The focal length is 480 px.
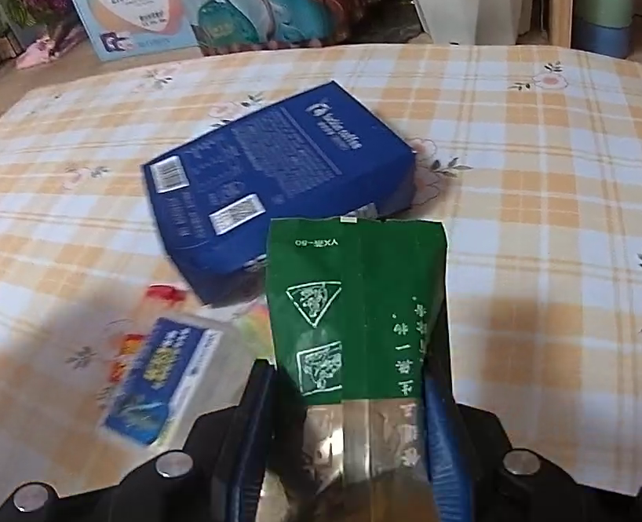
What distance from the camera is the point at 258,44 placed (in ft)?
1.734

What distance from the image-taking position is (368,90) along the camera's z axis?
15.72 inches

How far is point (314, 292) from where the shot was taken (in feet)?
0.437

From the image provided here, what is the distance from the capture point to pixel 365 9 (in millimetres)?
546

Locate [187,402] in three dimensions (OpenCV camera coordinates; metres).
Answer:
(-0.061, 0.064, 0.208)

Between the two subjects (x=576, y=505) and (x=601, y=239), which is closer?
(x=576, y=505)

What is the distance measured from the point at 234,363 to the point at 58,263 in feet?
0.674

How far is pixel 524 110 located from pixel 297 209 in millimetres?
211

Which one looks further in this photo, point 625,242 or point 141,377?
point 625,242

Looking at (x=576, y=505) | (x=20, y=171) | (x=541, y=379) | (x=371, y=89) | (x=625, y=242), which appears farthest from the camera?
(x=20, y=171)

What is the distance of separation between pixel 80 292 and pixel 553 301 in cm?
30.2

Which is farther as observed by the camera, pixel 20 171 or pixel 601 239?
pixel 20 171

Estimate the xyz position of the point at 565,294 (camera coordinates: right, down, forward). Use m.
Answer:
(0.128, 0.018, 0.231)

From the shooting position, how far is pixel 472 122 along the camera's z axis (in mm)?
342

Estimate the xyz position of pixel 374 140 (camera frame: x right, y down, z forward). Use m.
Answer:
(0.031, -0.071, 0.279)

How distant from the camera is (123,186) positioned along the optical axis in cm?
38.7

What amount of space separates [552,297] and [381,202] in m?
0.106

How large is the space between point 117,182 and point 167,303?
0.544 ft

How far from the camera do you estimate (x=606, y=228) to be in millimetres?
252

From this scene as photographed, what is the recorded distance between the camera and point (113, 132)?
46.2cm

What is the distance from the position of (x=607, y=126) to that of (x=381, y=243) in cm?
27.9

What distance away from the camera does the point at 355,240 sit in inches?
5.55

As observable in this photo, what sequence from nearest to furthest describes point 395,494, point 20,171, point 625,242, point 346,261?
point 395,494, point 346,261, point 625,242, point 20,171
